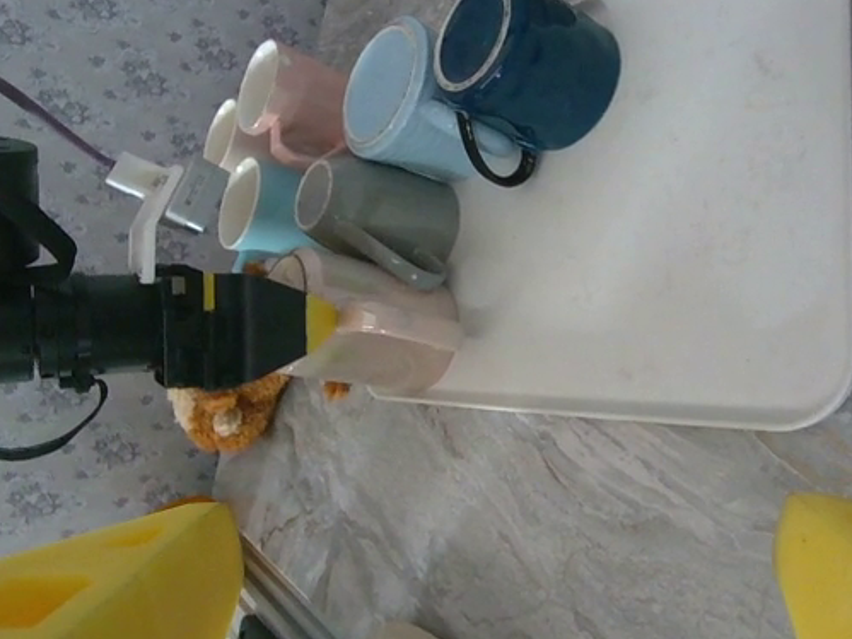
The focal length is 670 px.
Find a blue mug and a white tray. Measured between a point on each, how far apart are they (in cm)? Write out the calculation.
Blue mug: at (526, 67), depth ≈ 37.8 cm
White tray: at (666, 277), depth ≈ 35.9 cm
Offset across the image ≈ 14.0 cm
Depth offset = 37.8 - 35.9 = 1.9 cm
Distance = sqrt(offset across the image^2 + depth offset^2) = sqrt(14.0^2 + 1.9^2) = 14.1 cm
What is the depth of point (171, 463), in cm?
77.1
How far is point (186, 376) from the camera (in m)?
0.345
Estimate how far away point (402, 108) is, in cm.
43.6
